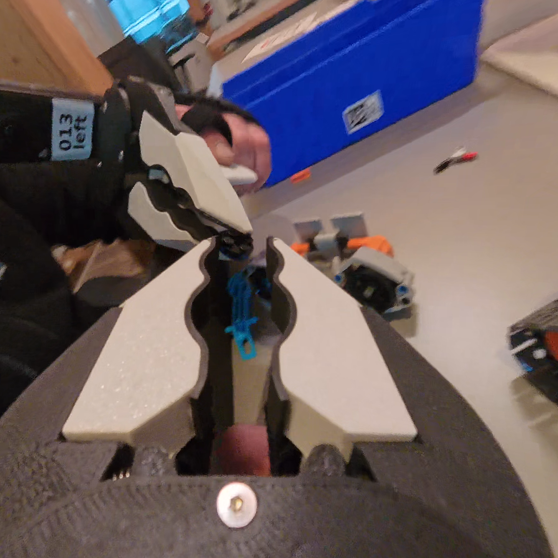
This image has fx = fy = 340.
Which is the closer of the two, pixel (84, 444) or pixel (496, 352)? pixel (84, 444)
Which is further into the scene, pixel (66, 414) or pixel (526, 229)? pixel (526, 229)
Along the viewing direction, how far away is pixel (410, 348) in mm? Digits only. 86
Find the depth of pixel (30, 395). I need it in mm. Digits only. 64
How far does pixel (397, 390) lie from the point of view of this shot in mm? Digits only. 75
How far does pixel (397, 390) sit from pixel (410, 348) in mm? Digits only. 14
